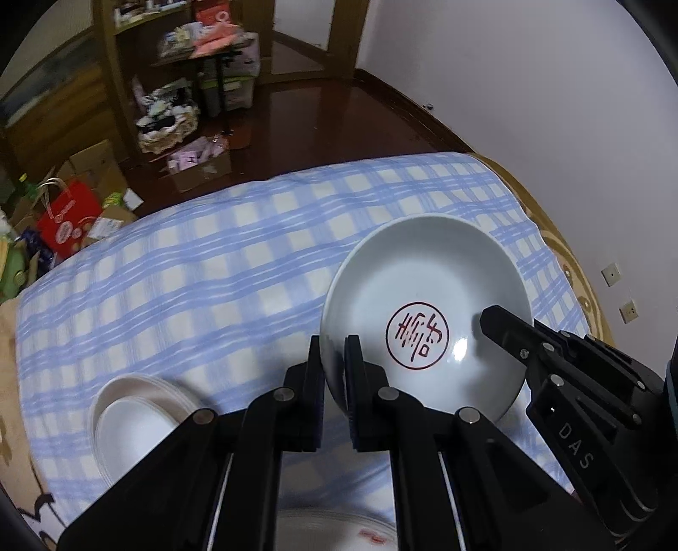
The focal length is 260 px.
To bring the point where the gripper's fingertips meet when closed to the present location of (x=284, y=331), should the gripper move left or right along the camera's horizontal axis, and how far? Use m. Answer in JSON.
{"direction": "left", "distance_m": 0.046}

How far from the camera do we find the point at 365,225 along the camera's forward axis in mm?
299

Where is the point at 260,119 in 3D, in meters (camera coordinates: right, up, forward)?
(-0.397, 0.823, 1.158)

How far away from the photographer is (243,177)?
92.7 cm

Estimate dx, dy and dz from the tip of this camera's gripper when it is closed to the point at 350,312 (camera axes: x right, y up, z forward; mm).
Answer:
(8, 15, 7)

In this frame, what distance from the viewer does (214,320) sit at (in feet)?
0.739

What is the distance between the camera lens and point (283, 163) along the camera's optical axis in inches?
39.49

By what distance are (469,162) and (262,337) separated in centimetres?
44.4

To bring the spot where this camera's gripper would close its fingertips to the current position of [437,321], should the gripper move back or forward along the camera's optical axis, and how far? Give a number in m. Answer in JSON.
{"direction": "forward", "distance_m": 0.019}

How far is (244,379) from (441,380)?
155 mm

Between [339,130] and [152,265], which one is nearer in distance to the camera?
[152,265]

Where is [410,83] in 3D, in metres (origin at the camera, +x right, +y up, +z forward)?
(0.475, 1.218, 1.275)

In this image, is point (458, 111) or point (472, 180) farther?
point (458, 111)

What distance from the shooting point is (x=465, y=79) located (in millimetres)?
946

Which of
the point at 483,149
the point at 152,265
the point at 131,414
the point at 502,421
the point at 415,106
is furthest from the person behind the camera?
the point at 415,106

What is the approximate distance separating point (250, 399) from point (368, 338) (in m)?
0.126

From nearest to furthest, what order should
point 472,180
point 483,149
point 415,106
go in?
point 472,180
point 483,149
point 415,106

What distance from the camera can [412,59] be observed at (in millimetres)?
1146

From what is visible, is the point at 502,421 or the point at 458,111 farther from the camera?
the point at 458,111

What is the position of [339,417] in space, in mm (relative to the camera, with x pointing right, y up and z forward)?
(3, -120, 200)

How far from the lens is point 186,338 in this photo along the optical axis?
0.209 metres

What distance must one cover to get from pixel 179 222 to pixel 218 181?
749 mm

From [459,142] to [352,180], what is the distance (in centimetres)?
125.1

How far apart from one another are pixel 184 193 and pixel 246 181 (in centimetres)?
25.5

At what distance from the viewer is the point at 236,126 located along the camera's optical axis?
3.468 ft

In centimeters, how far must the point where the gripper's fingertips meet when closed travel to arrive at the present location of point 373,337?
2.5

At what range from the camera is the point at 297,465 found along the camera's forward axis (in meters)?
0.177
